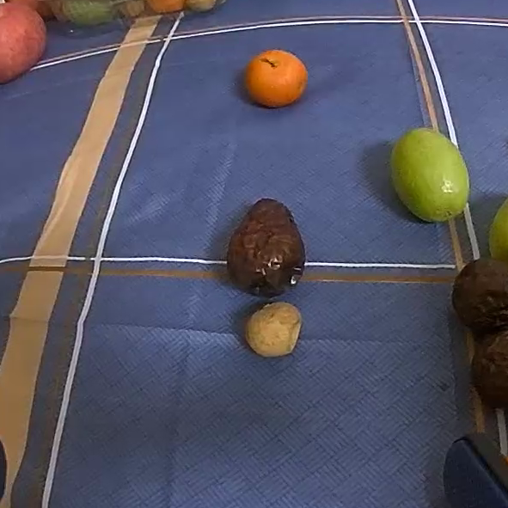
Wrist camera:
Operator: Reading the image from right to left, which do you come to first, the small brown-yellow round fruit seen at (271, 333) or the dark avocado seen at (491, 298)?
Robot: The dark avocado
Operator: If the small brown-yellow round fruit seen at (271, 333) is struck on the side facing toward the dark avocado seen at (491, 298), which way does it get knocked from the camera's view, right or left?
Robot: Left
